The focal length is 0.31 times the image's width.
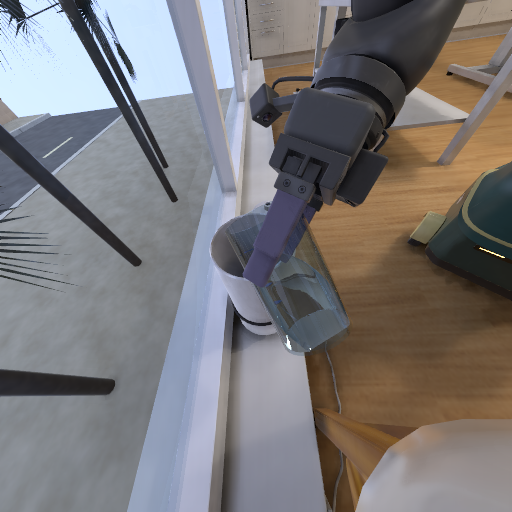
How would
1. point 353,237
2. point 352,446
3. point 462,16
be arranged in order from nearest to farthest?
point 352,446 → point 353,237 → point 462,16

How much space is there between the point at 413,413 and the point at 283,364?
1.240 feet

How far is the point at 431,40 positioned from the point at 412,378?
71.7 cm

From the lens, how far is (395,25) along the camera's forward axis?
10.6 cm

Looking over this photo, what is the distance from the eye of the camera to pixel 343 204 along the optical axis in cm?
96.7

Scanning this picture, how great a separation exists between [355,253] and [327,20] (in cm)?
401.4

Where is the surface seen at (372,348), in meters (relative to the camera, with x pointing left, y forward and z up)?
(-0.365, 0.572, -0.290)

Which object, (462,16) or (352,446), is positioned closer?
(352,446)

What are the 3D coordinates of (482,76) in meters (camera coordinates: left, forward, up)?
(-2.080, 1.674, 1.648)

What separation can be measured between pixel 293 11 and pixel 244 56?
1609 millimetres

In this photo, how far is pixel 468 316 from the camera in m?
0.597

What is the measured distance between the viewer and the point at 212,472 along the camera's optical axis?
11.65 inches

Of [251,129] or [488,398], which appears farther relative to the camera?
[251,129]

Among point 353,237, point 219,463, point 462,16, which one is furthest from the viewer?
point 462,16

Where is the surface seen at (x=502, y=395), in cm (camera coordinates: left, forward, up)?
(-64.9, 48.0, -36.7)

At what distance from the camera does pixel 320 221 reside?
0.912 meters

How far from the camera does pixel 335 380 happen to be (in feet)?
1.725

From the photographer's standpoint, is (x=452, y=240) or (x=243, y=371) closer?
(x=243, y=371)

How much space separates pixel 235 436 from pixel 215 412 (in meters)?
0.099

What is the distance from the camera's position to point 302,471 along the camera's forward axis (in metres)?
0.340

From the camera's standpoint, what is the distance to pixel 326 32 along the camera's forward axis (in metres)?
2.787

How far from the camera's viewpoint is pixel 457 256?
1.932 feet

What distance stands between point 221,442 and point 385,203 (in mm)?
1132
